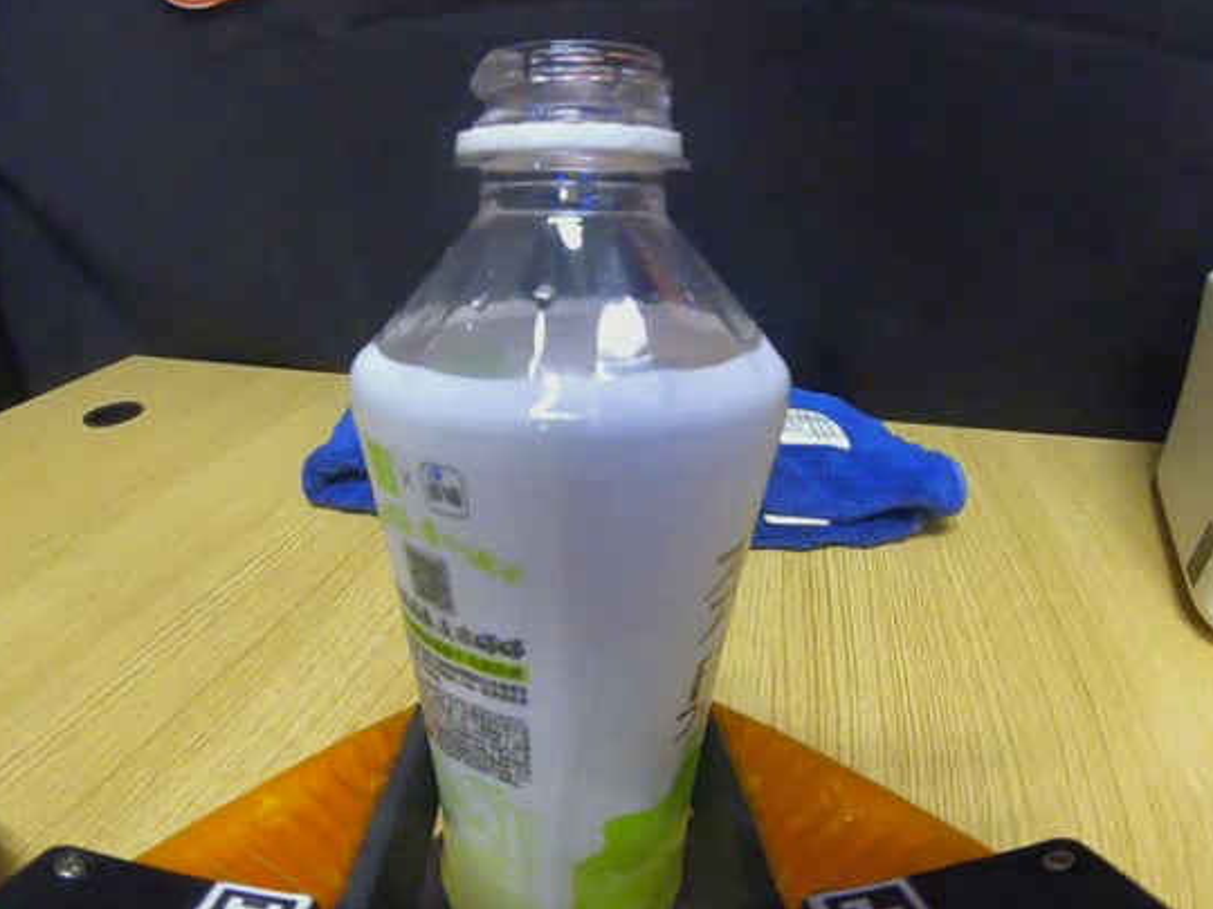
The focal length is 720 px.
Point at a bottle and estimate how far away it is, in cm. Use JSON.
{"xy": [564, 382], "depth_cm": 7.9}
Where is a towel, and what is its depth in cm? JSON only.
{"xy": [865, 483], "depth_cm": 33.0}
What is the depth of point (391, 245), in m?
0.491
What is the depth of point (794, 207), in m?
0.367
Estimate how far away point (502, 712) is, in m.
0.094
